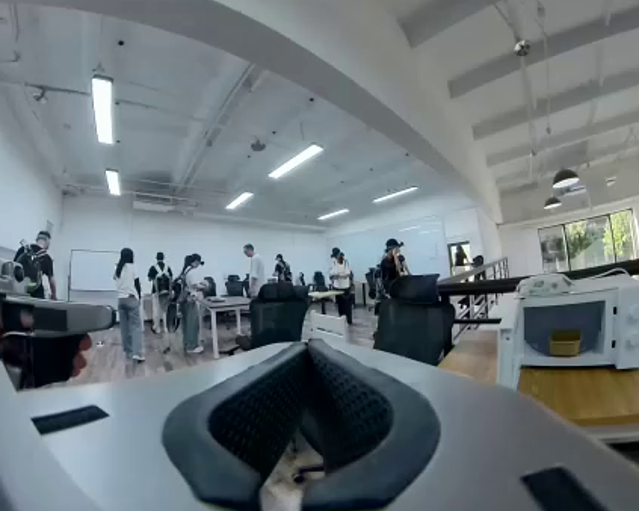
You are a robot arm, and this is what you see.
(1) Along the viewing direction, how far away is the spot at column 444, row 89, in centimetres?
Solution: It's 270.1 centimetres away.
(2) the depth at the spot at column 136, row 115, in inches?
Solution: 91.5 inches from the camera.
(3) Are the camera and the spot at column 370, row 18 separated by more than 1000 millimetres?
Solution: Yes
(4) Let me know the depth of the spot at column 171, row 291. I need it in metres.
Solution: Roughly 3.269 metres.
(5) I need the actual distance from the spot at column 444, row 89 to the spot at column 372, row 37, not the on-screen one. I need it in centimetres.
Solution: Straight line: 216.4 centimetres.
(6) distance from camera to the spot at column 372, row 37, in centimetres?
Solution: 133.1 centimetres or so.
